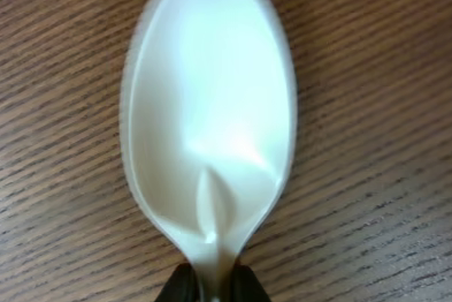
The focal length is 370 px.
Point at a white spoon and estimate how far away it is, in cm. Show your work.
Pixel: (207, 111)
Edges: (122, 156), (291, 156)
Size in pixels = 291 - 122 = 169 px
Actual size ≈ 4.0 cm
Depth = focal length · actual size / size in pixels = 370 · 4.0 / 169 = 8.8 cm
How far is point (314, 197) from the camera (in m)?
0.094
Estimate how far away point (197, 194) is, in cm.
8.7
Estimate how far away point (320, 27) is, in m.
0.088
